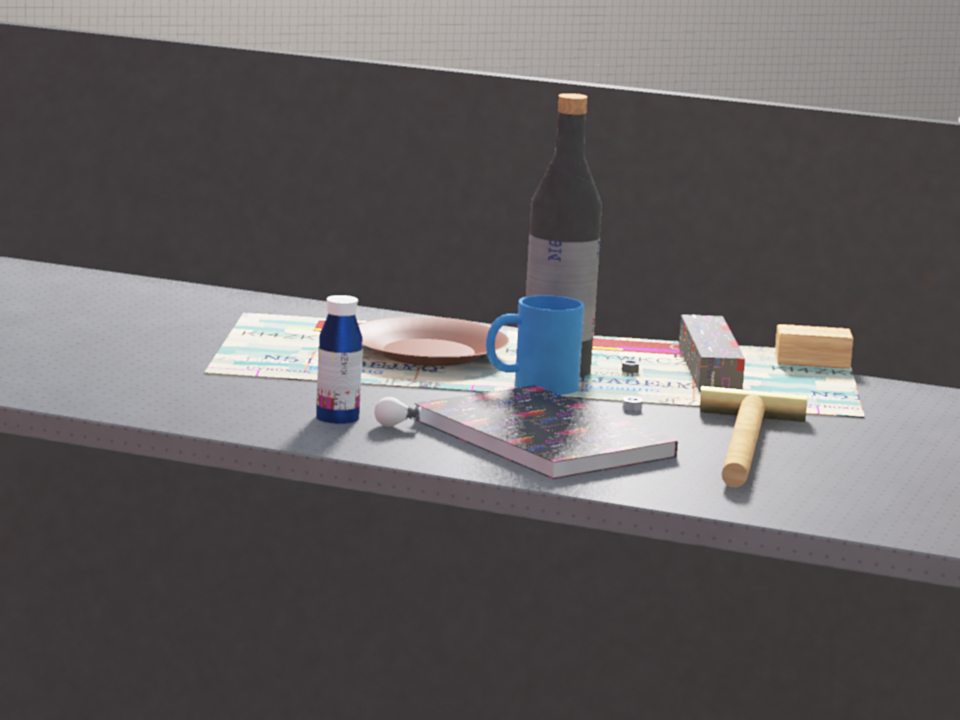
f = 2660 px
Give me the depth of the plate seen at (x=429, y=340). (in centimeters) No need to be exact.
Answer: approximately 298 cm
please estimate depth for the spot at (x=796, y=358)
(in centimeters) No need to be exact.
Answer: approximately 297 cm
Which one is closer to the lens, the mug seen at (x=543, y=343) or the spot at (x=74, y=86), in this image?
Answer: the mug seen at (x=543, y=343)
